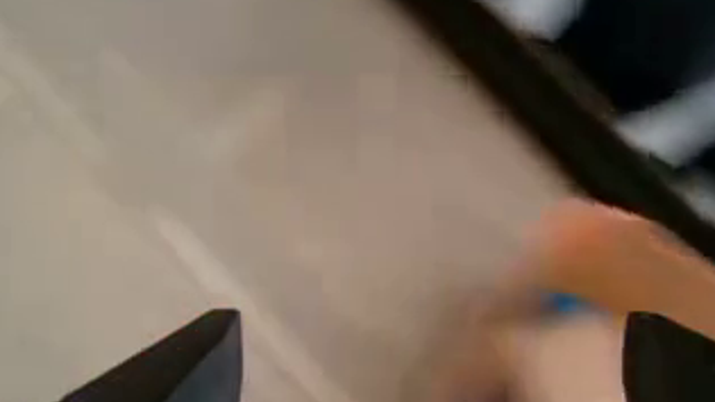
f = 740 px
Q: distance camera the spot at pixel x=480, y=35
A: 0.297 metres
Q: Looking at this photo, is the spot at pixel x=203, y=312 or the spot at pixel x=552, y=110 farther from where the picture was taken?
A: The spot at pixel x=552, y=110
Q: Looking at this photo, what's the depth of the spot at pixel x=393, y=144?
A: 0.283 metres
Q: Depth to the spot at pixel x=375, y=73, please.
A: 0.292 metres
